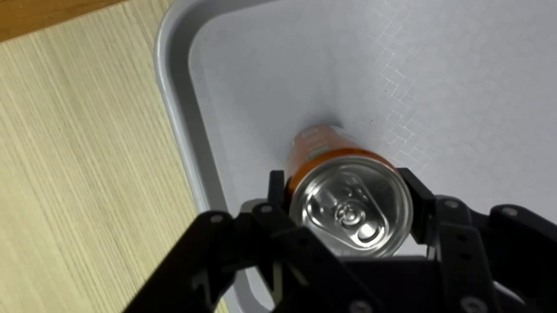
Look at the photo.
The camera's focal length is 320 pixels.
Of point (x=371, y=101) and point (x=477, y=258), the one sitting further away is point (x=371, y=101).
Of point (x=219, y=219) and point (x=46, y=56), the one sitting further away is point (x=46, y=56).
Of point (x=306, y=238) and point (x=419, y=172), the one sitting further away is point (x=419, y=172).
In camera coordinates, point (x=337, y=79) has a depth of 24 centimetres.
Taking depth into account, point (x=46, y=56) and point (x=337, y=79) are 22 centimetres apart.
